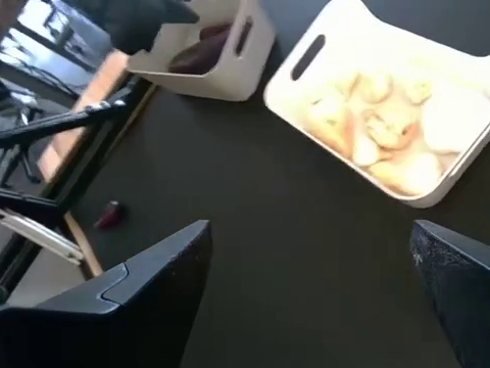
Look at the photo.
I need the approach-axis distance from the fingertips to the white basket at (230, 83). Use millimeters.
Still 363 mm.
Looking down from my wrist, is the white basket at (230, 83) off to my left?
yes
